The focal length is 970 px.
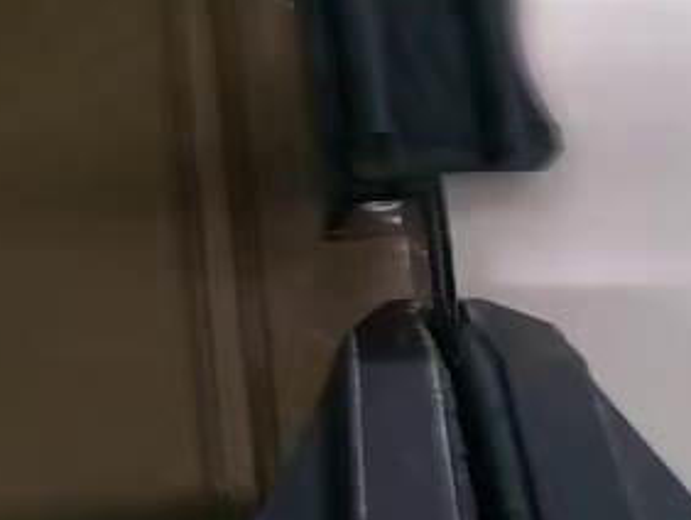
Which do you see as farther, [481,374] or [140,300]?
[140,300]

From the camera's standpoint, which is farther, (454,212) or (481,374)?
(454,212)

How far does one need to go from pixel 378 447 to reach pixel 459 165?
41 millimetres

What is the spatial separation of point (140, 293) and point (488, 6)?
5.0 cm

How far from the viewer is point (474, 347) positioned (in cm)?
7.9

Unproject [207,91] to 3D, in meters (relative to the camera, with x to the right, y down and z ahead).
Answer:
(-0.016, -0.019, 0.112)

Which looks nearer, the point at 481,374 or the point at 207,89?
the point at 481,374

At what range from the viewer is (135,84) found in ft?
0.366

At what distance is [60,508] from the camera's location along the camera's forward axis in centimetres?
9.6

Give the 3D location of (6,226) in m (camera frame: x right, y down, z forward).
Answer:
(-0.037, -0.004, 0.105)

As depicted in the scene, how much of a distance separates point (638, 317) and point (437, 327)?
1.51 inches

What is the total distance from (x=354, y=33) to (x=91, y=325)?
0.043 m

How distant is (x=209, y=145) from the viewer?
110 millimetres

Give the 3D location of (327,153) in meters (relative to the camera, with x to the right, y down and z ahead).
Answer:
(-0.002, -0.012, 0.107)

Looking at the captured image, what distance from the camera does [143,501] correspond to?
0.319 ft

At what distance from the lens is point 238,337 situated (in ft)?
0.341

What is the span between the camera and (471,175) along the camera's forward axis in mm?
105

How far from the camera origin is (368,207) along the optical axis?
0.348 feet

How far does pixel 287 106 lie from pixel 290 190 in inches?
0.41

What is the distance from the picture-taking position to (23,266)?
10.4 cm
